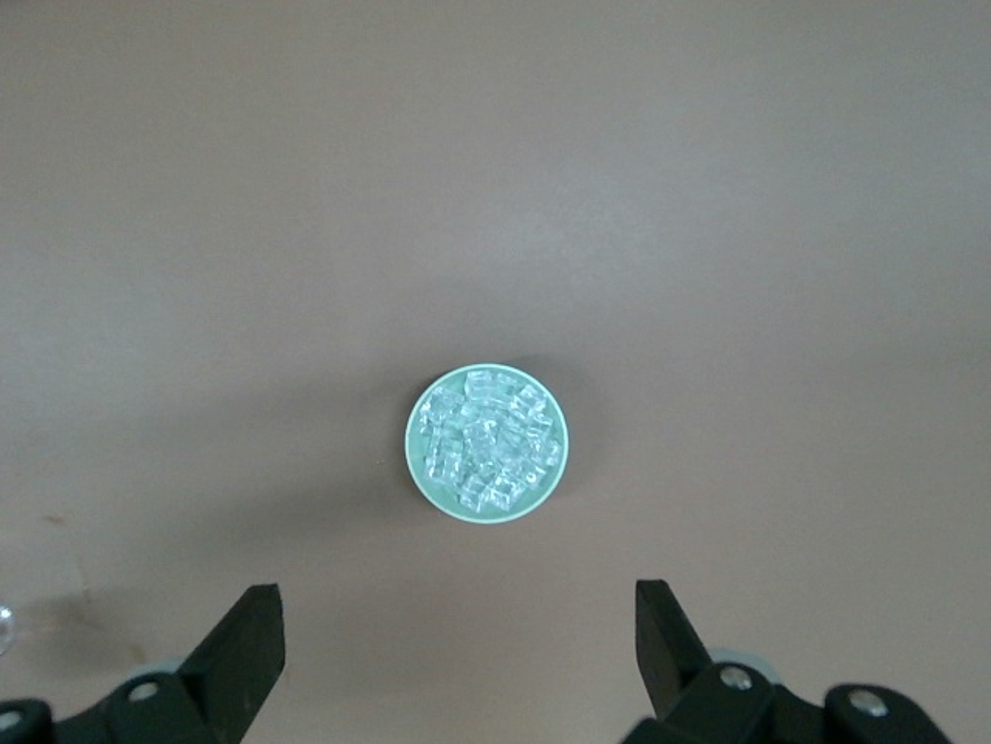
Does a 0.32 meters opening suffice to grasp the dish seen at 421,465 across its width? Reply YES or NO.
YES
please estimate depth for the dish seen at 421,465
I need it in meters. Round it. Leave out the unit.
0.50
